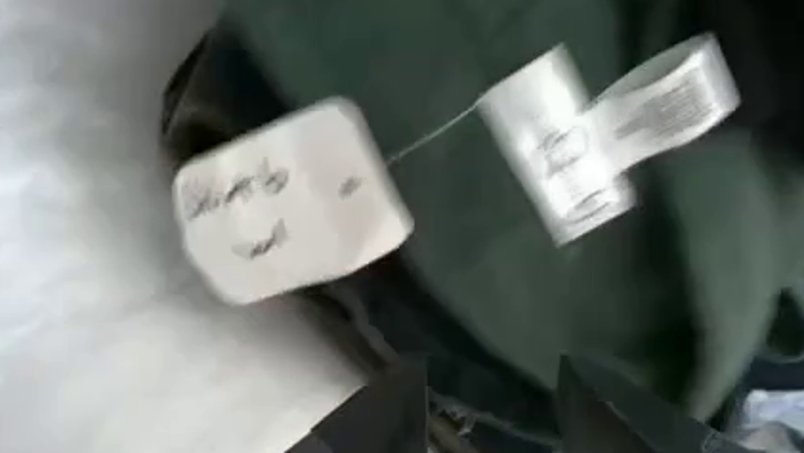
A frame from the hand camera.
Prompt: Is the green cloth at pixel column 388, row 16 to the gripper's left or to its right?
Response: Going by the photo, left.

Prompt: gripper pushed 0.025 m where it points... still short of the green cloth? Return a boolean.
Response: true

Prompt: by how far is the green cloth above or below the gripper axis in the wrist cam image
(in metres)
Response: Shift 0.063 m up to line up.

